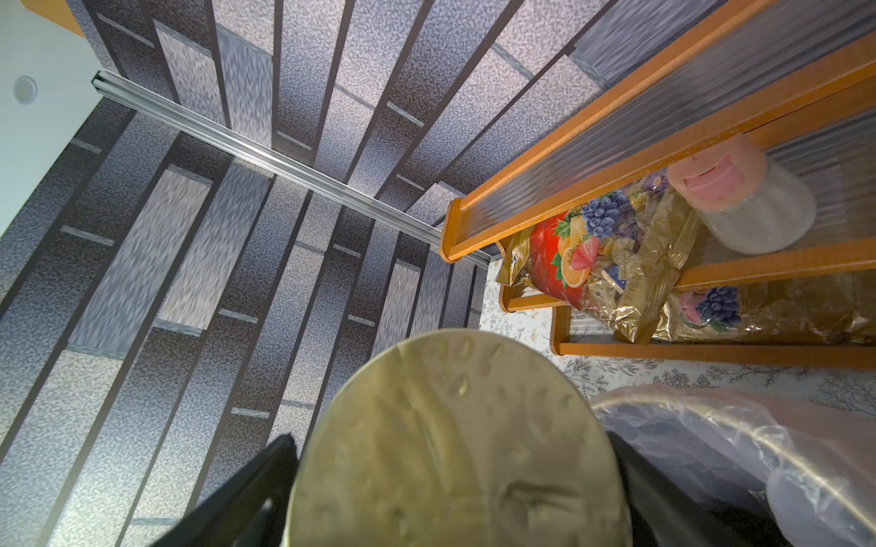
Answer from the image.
**According to the camera on the gripper, do we move up or down to point at the lid at pixel (716,177)? Answer in a sentence.**
Go up.

**According to the camera on the gripper, do we move up or down to point at the pink-lidded jar? Answer in a sentence.**
Go up.

**How much farther forward along the approach axis is the lid at pixel (716,177) than the fingertips? [mm] Tell me briefly.**
165 millimetres in the pointing direction.

**The pink-lidded jar — left of the gripper or not?**
No.

